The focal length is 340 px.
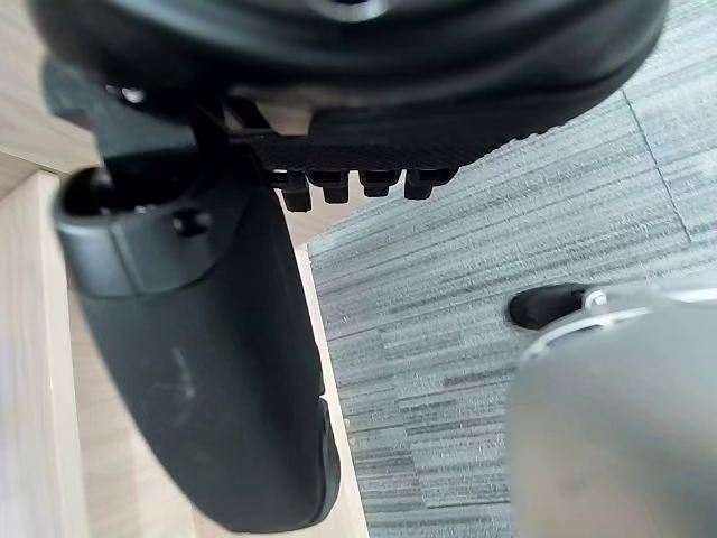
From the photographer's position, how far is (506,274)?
548 millimetres

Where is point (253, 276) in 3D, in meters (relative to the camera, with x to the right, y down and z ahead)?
(-0.021, 0.001, 0.064)

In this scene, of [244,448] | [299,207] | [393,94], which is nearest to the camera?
[393,94]

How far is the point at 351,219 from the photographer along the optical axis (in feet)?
2.211

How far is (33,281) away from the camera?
0.271 meters

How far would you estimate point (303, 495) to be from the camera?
89 mm

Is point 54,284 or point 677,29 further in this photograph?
point 677,29

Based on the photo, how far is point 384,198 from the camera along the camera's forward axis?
64.6cm

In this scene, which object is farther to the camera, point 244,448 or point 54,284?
point 54,284

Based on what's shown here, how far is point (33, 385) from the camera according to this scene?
0.256 m

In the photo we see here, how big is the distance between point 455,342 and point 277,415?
1.754 ft

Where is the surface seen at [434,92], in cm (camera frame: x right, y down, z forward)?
(1.0, -2.6, 5.0)

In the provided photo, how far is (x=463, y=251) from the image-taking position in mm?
579

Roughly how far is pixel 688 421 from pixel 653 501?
4.8 centimetres

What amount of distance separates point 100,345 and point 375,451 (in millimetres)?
637

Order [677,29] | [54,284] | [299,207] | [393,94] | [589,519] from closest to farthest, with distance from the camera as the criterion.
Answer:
1. [393,94]
2. [299,207]
3. [589,519]
4. [54,284]
5. [677,29]

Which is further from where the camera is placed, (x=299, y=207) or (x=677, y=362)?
(x=677, y=362)

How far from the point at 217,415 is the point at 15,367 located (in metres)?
0.322

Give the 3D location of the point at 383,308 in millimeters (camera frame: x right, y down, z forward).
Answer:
(35, 68, 629)

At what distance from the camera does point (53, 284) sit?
10.84 inches

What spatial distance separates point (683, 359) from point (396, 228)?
0.468 m

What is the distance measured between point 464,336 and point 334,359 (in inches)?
9.98

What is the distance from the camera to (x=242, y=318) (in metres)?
0.062
